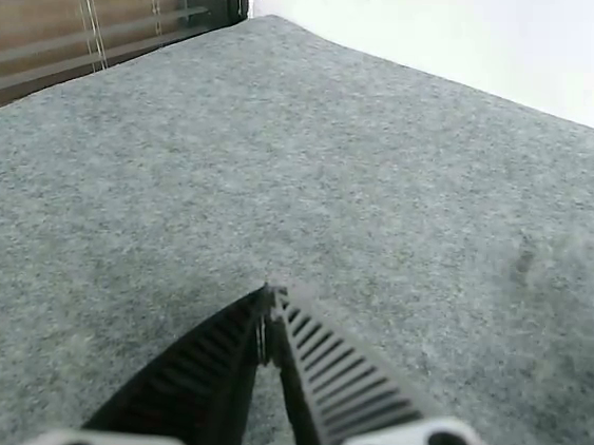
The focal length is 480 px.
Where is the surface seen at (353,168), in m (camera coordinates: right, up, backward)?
(0.041, 0.039, -0.342)

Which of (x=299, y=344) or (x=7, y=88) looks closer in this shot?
(x=299, y=344)

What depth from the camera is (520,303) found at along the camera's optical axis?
25.3 centimetres

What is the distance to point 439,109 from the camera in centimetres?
41.2

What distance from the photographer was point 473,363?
0.225 meters

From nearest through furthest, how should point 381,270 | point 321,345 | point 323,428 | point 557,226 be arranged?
point 323,428 < point 321,345 < point 381,270 < point 557,226

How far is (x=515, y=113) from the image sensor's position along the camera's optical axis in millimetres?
411

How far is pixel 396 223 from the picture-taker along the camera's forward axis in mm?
298

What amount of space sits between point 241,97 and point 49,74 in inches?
7.25

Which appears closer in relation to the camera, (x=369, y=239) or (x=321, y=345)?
(x=321, y=345)

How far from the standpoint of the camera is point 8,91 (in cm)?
41.9

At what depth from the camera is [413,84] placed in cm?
44.7

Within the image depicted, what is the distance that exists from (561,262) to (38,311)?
28.6cm

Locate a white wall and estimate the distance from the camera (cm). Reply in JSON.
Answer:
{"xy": [466, 34], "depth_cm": 43.0}

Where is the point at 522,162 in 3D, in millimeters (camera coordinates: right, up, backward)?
(168, 44, -355)

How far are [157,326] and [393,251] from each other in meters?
0.137

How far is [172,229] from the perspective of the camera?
11.26 inches

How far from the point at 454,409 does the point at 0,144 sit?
0.343 m

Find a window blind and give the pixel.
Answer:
(75, 23)
